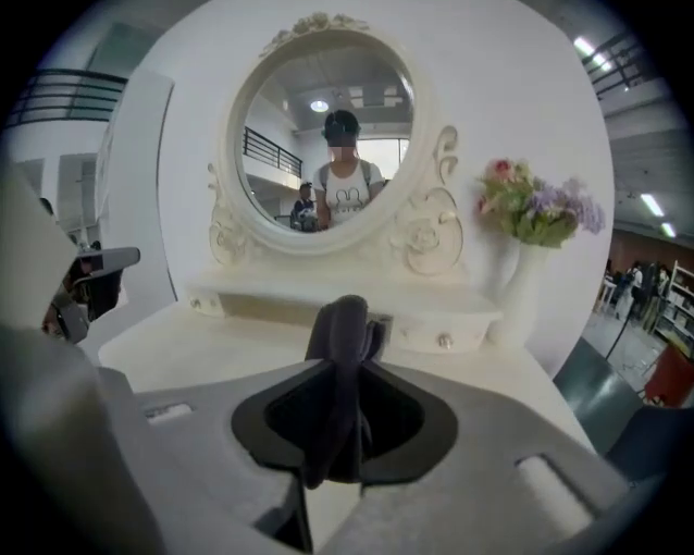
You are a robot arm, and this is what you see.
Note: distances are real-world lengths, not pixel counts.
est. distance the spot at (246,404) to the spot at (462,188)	15.9 in
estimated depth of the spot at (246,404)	1.9 in
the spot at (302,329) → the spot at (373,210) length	11.0 in
